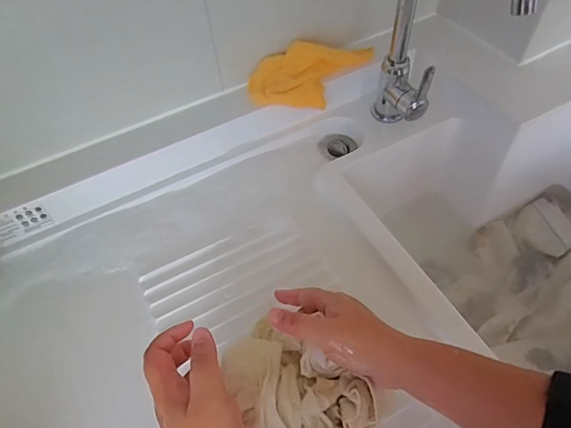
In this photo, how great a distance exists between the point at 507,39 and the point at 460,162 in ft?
0.635

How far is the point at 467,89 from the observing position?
65.7 centimetres

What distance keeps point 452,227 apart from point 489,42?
11.87 inches

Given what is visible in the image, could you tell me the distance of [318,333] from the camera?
1.133 ft

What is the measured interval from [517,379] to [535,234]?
488mm

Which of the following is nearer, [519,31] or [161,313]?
[161,313]

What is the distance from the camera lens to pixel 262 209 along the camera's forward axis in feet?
1.923

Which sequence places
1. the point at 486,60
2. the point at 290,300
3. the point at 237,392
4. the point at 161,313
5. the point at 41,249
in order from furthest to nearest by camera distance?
the point at 486,60, the point at 41,249, the point at 161,313, the point at 290,300, the point at 237,392

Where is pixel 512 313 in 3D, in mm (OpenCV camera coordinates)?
(340, 150, 637)

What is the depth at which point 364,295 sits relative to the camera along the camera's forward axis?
19.88 inches

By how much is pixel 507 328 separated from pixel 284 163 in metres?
0.406

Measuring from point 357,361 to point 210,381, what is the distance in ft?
0.382

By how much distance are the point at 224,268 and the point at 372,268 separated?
183mm

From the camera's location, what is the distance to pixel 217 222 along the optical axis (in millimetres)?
579

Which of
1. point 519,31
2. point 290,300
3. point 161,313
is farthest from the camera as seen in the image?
point 519,31

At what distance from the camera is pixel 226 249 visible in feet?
1.817

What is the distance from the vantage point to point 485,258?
2.274 feet

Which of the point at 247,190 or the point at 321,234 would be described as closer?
the point at 321,234

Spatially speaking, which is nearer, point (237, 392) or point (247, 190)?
point (237, 392)

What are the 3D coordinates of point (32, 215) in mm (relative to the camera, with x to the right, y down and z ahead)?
(-327, 1, 551)

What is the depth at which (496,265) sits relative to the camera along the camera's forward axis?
686 mm

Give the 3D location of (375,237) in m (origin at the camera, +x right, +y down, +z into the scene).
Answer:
(0.112, 0.029, 0.534)

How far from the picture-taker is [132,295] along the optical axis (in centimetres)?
51.7
